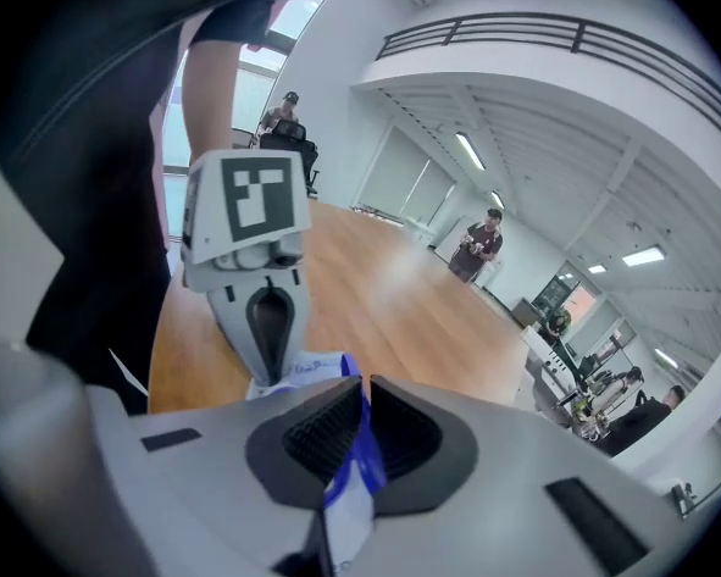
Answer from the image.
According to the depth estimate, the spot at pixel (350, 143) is 3288mm from the camera.
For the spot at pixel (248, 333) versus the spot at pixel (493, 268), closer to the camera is the spot at pixel (248, 333).
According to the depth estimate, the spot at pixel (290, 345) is 174mm from the camera.
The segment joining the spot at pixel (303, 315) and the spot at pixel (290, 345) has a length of 33mm.
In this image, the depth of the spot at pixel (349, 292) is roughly 364mm.
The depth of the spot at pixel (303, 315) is 186mm.
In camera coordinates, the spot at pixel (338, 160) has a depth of 3473mm.
